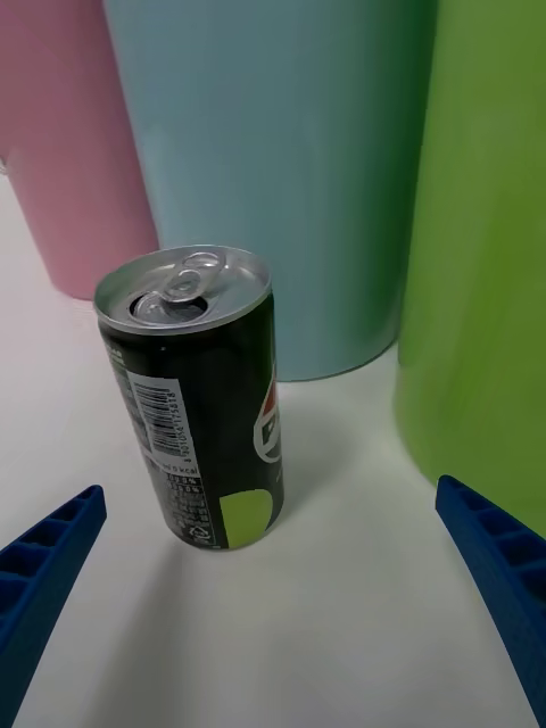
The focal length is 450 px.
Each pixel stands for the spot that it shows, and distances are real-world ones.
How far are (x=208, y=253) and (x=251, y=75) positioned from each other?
0.071 metres

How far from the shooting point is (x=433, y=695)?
13.2 centimetres

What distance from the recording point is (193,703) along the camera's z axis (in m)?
0.134

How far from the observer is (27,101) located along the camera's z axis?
25.8 centimetres

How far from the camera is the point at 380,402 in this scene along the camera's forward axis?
0.774ft

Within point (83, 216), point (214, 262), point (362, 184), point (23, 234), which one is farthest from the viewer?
point (23, 234)

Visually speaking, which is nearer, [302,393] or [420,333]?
[420,333]

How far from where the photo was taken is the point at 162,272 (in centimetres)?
14.3

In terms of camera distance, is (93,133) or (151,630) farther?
(93,133)

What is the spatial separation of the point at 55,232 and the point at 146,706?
291mm

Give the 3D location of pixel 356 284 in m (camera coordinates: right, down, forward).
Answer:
(0.044, -0.041, 0.224)

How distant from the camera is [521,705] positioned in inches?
5.10

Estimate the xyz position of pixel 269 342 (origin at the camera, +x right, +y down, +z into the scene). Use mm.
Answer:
(0, -7, 135)

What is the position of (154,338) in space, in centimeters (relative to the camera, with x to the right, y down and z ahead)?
(-2.9, -0.7, 11.4)

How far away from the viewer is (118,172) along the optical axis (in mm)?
281

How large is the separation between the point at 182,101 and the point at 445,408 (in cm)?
15.8

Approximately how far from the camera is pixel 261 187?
0.188m

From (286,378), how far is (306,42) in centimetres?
15.5

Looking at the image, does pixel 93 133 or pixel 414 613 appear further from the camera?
pixel 93 133

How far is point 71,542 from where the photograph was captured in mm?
115

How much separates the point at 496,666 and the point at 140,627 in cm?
11.6

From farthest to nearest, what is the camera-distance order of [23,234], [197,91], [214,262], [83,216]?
[23,234] > [83,216] > [197,91] > [214,262]

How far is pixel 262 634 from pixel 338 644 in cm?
2.5
